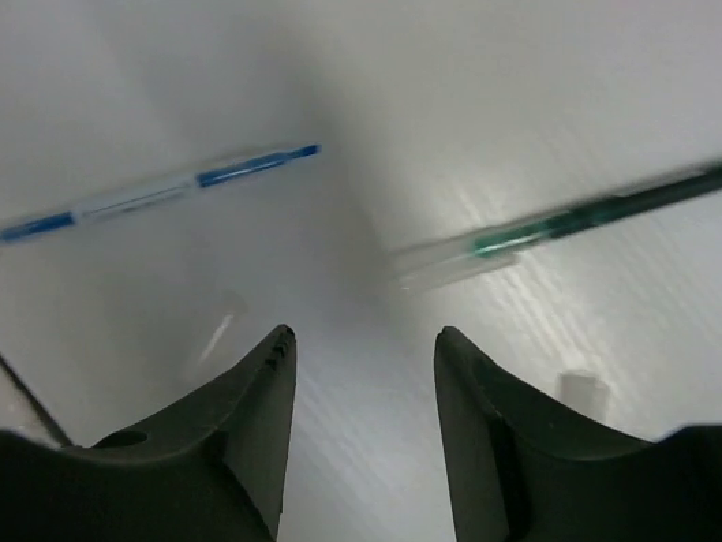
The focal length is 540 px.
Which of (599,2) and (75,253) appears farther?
(75,253)

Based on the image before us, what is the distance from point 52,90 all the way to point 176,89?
4.6cm

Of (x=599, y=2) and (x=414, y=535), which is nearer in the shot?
(x=599, y=2)

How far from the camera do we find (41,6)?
0.626 feet

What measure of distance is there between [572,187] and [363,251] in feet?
0.26

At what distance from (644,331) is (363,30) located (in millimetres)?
151

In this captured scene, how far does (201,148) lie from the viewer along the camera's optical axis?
0.641 feet

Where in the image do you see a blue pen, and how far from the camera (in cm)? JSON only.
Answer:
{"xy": [141, 197], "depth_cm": 19.9}

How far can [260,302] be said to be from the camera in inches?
8.00

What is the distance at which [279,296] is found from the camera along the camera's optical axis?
0.664ft

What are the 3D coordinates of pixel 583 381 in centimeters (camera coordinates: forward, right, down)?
(20.2, 8.4, 4.2)

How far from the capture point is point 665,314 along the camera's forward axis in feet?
0.65

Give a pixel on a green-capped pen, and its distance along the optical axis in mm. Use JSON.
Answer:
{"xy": [598, 208], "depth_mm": 187}

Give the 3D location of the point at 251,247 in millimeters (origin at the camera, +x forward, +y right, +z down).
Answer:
(200, -40, -9)

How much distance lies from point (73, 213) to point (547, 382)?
0.623 ft

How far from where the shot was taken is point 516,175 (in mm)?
192

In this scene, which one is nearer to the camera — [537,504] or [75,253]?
[537,504]

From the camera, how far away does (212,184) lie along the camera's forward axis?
0.20m

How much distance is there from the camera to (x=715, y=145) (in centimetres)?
18.7
